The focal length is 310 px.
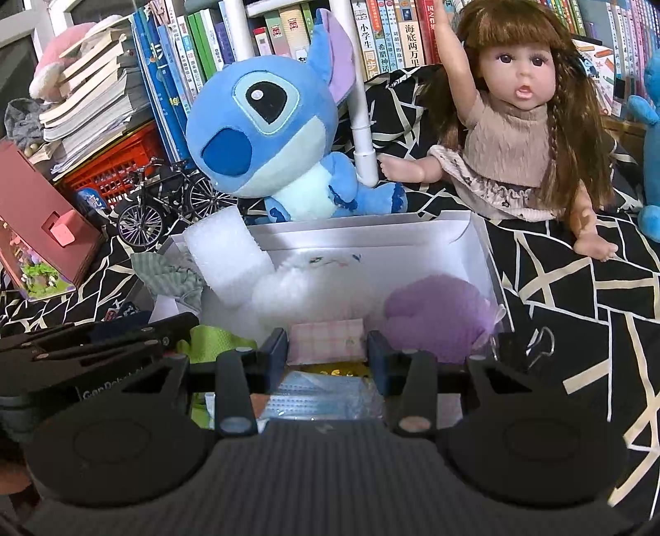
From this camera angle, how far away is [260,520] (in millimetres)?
35

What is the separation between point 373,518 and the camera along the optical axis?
0.036m

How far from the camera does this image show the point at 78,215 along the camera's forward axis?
0.328 meters

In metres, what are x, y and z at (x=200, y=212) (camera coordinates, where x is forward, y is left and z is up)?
(0.360, 0.158, 0.064)

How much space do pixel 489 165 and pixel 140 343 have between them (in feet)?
0.993

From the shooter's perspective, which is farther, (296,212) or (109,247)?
(109,247)

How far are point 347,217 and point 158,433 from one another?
235 mm

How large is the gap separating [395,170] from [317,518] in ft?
0.937

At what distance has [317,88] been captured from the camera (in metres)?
0.214

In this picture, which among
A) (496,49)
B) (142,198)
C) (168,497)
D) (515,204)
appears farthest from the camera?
(142,198)

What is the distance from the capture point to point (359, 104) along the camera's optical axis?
28.8 centimetres

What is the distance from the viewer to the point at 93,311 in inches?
11.36

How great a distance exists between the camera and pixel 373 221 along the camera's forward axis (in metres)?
0.252

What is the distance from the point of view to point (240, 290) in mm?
214

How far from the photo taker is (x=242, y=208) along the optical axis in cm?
36.6

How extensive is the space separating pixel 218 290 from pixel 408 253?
152 mm

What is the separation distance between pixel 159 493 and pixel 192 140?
0.256 m

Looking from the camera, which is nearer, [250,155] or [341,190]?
[250,155]

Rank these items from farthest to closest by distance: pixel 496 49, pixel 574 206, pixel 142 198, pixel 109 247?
pixel 109 247 > pixel 142 198 > pixel 574 206 > pixel 496 49

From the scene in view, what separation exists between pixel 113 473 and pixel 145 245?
1.300ft

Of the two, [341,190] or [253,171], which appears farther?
[341,190]

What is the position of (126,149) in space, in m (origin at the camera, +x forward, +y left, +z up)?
(0.319, 0.260, 0.150)

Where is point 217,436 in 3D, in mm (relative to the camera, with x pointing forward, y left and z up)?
(58, 24, -38)
